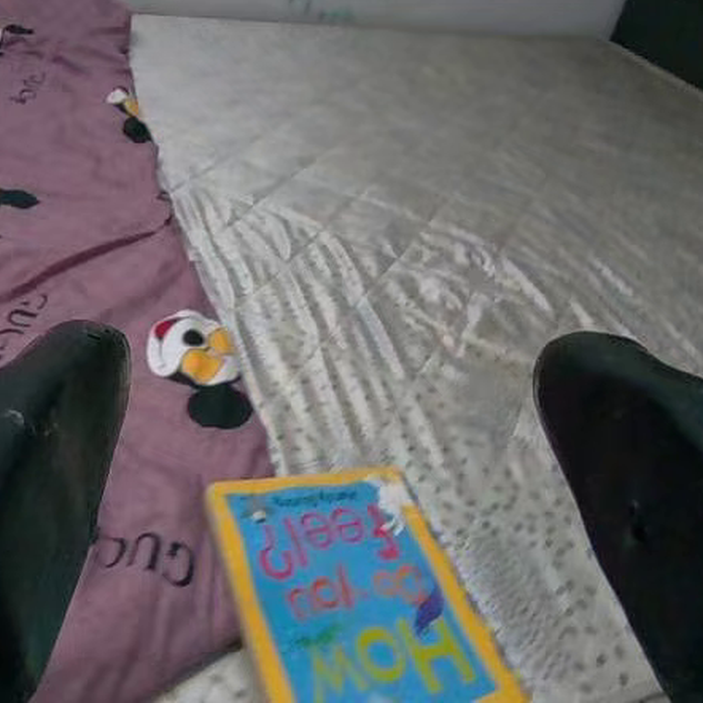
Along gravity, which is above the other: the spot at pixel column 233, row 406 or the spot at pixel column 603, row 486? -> spot at pixel column 603, row 486
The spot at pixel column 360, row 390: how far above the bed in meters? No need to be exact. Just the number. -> 0.00
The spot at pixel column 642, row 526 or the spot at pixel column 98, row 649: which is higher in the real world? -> spot at pixel column 642, row 526
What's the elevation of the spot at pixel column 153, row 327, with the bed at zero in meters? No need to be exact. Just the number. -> 0.02
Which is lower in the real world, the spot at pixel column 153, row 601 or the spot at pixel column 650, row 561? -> spot at pixel column 153, row 601
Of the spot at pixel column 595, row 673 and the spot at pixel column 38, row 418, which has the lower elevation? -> spot at pixel column 595, row 673
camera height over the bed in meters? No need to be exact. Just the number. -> 0.41
